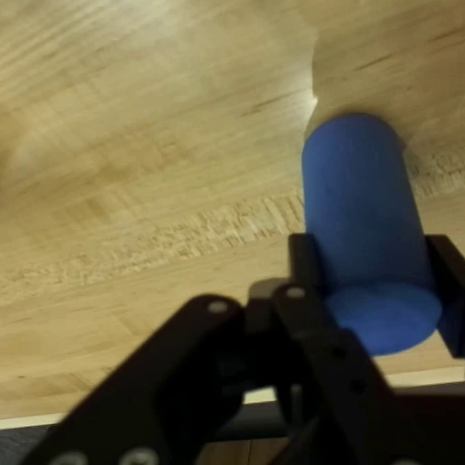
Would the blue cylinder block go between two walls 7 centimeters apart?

yes

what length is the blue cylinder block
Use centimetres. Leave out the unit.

8.3

